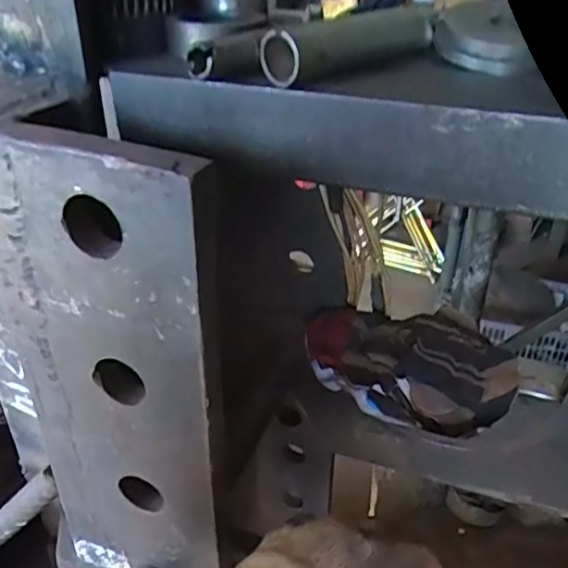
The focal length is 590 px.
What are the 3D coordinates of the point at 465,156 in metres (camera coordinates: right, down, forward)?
(0.085, -0.060, 0.276)

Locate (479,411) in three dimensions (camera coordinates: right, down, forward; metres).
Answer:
(0.171, 0.111, 0.514)

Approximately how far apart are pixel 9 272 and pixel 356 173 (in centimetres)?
18.8

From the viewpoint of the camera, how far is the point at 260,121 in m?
0.31

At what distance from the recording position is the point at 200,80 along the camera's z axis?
30.4 centimetres

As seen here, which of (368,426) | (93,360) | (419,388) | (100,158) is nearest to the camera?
(100,158)

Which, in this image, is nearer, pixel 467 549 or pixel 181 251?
pixel 181 251

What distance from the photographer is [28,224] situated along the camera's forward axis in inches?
11.20

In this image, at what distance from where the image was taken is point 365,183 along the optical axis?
303mm

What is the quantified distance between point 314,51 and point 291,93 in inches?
0.91

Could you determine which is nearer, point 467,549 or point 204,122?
point 204,122

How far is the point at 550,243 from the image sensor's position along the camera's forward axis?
2.62 meters

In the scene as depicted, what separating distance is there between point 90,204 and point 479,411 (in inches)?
15.27

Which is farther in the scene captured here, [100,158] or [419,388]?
[419,388]

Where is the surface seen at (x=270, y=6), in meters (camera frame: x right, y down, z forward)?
(-0.010, -0.201, 0.427)

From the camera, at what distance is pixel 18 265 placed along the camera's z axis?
30.2cm

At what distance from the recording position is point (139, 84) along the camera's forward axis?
0.33 metres

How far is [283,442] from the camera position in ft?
2.46

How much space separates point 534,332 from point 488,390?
0.74 metres

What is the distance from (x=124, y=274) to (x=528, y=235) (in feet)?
8.52

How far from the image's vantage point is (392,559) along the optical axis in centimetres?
32.9

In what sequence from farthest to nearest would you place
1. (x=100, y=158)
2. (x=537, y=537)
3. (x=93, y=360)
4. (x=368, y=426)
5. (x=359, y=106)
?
(x=537, y=537), (x=368, y=426), (x=93, y=360), (x=359, y=106), (x=100, y=158)

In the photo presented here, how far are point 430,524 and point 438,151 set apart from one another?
4.653 ft
